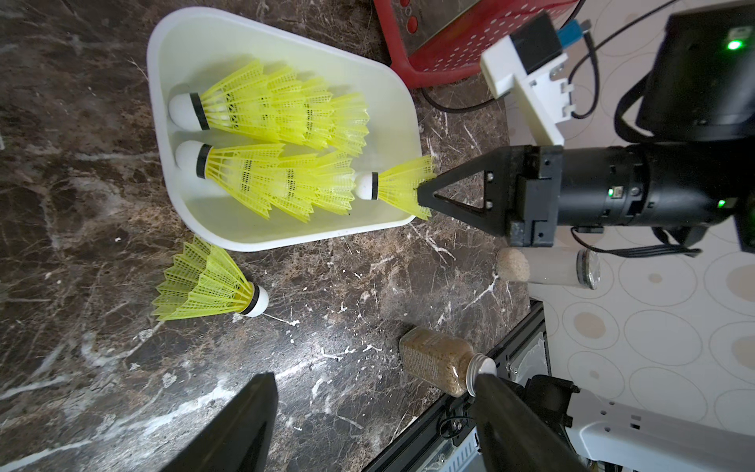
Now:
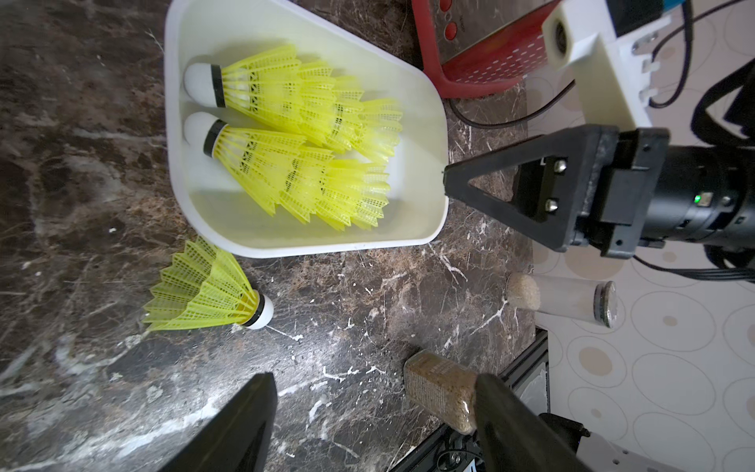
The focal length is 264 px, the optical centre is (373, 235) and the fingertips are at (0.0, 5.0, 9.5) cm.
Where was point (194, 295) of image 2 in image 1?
[194, 287]
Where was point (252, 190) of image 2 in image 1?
[239, 195]
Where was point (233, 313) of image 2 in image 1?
[231, 302]
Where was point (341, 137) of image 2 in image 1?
[316, 137]
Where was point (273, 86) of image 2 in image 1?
[248, 103]
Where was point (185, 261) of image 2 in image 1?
[185, 261]
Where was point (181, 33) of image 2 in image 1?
[160, 62]
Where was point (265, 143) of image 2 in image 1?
[248, 159]
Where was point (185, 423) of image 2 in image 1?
[199, 403]
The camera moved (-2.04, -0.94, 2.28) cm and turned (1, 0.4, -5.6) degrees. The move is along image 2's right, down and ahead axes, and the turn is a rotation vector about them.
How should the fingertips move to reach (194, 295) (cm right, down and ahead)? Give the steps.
Same point in image 1: (194, 287)
Lens distortion: small
Corrected for the turn = (194, 287) rotated by (-1, -0.4, 5.6) degrees = (186, 274)
Disparity in y = 274 - 295 = -21 px
Pixels from centre = 274 - 235 = 39 px
Depth = (focal length * move down - pixels from centre * move ahead) / disparity = (264 * (-0.94) - 39 * 2.28) / (-21) = (-248.16 - 88.92) / (-21) = -337.08 / (-21) = 16.1 cm
Right of the camera ~ -10.9 cm
Down from the camera ~ 3.4 cm
Offset = (right, down, depth) - fingertips = (-10.9, 3.4, 16.1) - (0.0, 5.0, 9.5) = (-10.9, -1.6, 6.6) cm
Would closing now pinch that exact spot? no
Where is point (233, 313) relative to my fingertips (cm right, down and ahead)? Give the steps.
Same point in image 1: (231, 302)
Lens distortion: small
Corrected for the turn = (231, 302) rotated by (-1, -0.4, 5.6) degrees = (222, 293)
Disparity in y = 293 - 313 = -20 px
Pixels from centre = 293 - 235 = 58 px
Depth = (focal length * move down - pixels from centre * move ahead) / disparity = (264 * (-0.94) - 58 * 2.28) / (-20) = (-248.16 - 132.24) / (-20) = -380.4 / (-20) = 19.0 cm
Right of the camera ~ -10.1 cm
Down from the camera ~ 5.3 cm
Offset = (right, down, depth) - fingertips = (-10.1, 5.3, 19.0) - (0.0, 5.0, 9.5) = (-10.1, 0.3, 9.5) cm
Would closing now pinch that exact spot? no
